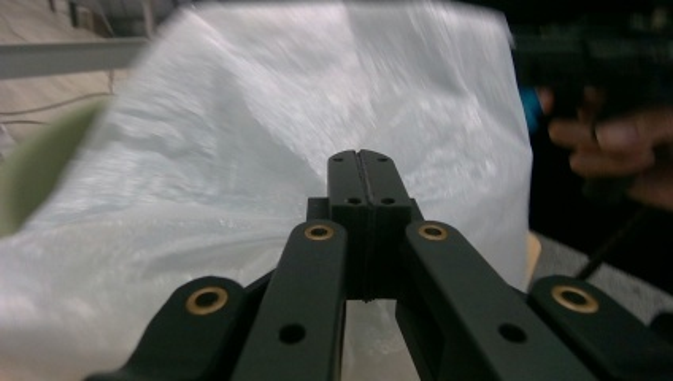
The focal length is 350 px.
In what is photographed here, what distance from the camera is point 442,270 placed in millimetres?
64

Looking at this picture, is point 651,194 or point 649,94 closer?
point 649,94

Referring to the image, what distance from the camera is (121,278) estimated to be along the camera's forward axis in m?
0.121

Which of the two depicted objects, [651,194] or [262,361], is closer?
[262,361]

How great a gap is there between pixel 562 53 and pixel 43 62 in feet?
6.594

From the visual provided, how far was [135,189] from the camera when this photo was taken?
144 millimetres

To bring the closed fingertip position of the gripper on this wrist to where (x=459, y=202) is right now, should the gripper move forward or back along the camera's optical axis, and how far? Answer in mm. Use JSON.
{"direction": "forward", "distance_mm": 44}

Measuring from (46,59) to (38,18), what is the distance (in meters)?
2.219

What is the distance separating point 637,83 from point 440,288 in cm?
18.3

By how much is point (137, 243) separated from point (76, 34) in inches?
144.31

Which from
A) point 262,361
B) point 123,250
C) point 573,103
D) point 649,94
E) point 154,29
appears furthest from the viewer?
point 154,29

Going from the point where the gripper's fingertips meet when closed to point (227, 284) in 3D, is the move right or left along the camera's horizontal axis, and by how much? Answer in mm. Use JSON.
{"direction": "left", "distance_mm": 23}

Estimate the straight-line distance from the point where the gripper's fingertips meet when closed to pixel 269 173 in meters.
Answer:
0.059

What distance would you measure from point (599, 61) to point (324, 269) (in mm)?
189

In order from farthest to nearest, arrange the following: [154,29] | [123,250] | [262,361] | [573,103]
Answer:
[154,29]
[573,103]
[123,250]
[262,361]

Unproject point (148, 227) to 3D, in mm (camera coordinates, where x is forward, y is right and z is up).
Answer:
(131, -72, -14)

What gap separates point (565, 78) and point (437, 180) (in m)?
0.097

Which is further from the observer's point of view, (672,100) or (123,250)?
(672,100)

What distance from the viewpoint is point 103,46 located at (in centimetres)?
166.3

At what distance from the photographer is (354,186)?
94mm

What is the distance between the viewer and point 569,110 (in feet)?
0.711

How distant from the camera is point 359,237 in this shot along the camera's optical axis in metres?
0.085

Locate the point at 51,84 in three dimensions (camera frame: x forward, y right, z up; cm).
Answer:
(204.3, -170.3, 63.2)

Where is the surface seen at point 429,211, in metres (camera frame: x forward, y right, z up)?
(0.145, 0.039, -0.009)

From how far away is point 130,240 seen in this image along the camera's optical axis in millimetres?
128

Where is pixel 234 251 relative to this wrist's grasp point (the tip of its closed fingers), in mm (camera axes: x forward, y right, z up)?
(21, -43, -27)

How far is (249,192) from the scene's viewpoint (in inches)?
5.89
